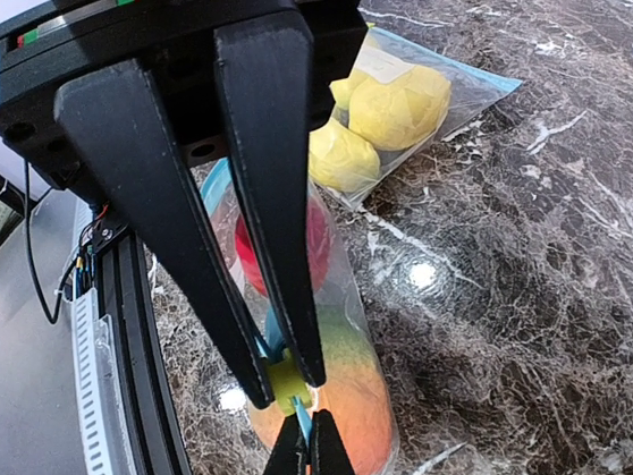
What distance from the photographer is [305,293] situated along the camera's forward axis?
3.09 inches

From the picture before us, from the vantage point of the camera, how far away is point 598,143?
23.8 centimetres

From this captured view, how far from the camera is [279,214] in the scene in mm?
73

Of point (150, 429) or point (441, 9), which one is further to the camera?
point (441, 9)

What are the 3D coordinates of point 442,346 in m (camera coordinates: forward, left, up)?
(0.223, -0.077, -0.067)

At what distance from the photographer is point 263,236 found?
2.87 inches

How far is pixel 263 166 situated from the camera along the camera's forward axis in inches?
2.77

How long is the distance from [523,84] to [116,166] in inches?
13.47

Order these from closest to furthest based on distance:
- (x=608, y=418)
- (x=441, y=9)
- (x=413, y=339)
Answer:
(x=608, y=418) → (x=413, y=339) → (x=441, y=9)

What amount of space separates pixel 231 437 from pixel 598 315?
253mm

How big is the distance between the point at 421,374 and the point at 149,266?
287 mm

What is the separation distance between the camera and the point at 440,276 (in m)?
0.247

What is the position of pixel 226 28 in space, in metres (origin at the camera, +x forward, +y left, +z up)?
(0.064, 0.017, 0.039)

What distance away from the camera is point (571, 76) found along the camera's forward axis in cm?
27.6

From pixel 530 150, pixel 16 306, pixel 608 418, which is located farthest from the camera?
pixel 16 306

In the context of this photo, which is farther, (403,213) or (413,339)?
(403,213)

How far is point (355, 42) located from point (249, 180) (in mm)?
58

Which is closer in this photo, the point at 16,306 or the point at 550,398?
the point at 550,398

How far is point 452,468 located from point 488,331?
3.32 inches

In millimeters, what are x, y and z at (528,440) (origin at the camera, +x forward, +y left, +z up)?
(173, -117, -112)

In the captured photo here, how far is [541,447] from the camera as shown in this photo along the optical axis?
0.551 ft

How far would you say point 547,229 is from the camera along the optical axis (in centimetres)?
22.8

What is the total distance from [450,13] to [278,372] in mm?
455
